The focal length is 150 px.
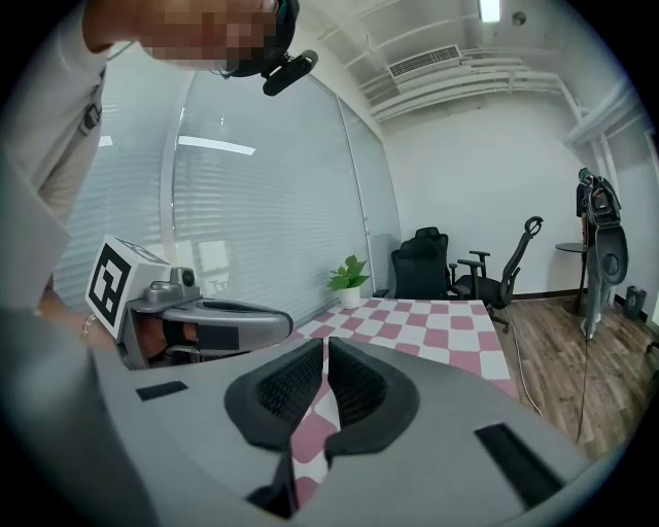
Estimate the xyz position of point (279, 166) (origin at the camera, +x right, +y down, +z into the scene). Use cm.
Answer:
(-21.3, -40.0, 58.0)

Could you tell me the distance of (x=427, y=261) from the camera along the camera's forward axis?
126.1 cm

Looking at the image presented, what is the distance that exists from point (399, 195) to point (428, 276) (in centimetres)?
136.8

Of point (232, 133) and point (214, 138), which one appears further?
point (232, 133)

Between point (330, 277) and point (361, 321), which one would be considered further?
point (330, 277)

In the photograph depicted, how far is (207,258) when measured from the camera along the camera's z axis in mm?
378

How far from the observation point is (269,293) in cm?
53.3

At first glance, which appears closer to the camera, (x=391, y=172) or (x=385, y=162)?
(x=385, y=162)

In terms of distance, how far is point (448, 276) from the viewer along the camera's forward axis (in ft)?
5.119

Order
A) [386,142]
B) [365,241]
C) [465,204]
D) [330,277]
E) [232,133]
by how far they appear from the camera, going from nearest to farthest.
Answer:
[232,133] → [330,277] → [365,241] → [465,204] → [386,142]

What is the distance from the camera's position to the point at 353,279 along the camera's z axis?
25.17 inches

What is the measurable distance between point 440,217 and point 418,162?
0.845 m

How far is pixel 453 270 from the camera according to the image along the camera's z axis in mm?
1424

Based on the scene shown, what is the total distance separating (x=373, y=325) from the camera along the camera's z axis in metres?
0.486

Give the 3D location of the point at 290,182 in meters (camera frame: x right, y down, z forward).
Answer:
(-0.171, -0.341, 0.625)

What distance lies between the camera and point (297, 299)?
62.8cm

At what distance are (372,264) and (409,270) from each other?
1.480 feet

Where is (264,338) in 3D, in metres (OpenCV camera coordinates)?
(-0.055, 0.065, 0.117)

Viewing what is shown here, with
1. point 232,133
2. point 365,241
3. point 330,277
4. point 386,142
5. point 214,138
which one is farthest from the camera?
point 386,142

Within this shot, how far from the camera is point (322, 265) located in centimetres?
76.1

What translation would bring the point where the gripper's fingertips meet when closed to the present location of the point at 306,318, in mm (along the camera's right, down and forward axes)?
(-98, 204, 553)

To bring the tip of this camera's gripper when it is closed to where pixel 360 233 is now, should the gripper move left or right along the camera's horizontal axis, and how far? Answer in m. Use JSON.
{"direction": "right", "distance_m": 0.223}

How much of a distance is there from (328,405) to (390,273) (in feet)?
4.621

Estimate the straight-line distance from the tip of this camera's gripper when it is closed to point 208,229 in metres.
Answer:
0.465

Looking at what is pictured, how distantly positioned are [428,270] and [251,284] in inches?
53.77

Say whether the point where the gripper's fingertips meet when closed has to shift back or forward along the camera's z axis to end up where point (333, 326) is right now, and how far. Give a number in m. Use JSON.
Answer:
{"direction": "forward", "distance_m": 0.424}

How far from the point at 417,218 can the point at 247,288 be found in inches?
87.29
